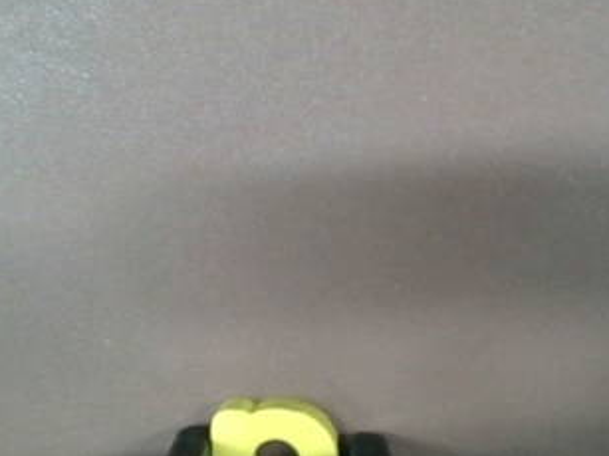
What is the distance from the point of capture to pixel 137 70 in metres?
0.152

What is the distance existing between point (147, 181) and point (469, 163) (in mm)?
64

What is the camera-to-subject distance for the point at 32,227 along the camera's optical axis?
15.7 cm

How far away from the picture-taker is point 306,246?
0.154m

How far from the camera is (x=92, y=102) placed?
0.153 metres

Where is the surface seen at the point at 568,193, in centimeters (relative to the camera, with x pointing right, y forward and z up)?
(5.2, 14.9, 0.7)

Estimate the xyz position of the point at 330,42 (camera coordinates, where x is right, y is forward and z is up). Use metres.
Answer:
(0.005, 0.149, 0.036)

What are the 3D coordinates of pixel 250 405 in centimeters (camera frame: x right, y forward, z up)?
(-1.1, 15.7, -3.6)

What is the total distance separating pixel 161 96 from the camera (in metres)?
0.152

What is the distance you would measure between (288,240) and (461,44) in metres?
0.051

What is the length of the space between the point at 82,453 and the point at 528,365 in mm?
94

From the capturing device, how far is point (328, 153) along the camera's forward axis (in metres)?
0.151

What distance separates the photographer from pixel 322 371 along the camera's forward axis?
0.515 ft

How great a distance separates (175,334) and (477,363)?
0.061 metres

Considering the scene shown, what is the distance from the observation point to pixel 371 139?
15.0cm

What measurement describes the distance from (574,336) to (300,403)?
5.7cm

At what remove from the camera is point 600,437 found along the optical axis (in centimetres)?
15.5

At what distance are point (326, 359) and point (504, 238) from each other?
1.70 inches
